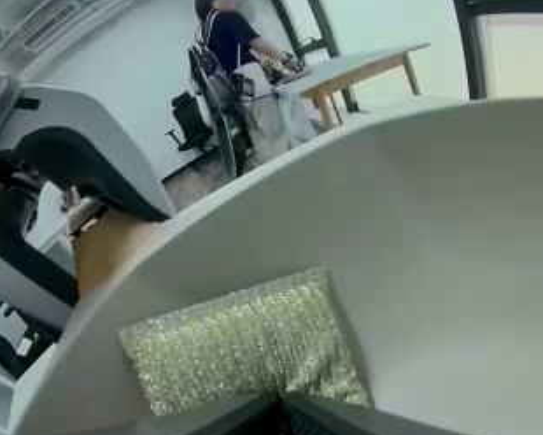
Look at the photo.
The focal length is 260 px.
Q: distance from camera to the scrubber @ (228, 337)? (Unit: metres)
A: That's 0.120 m.
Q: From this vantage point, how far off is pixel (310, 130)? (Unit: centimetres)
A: Approximately 132.5 cm.
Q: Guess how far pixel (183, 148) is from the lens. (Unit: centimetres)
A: Depth: 394.5 cm.
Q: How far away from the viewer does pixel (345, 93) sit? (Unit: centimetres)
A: Looks like 268.3 cm.
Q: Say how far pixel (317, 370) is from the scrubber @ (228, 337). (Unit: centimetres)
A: It's about 4.8 cm.
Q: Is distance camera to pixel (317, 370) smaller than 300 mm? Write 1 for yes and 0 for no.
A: 1
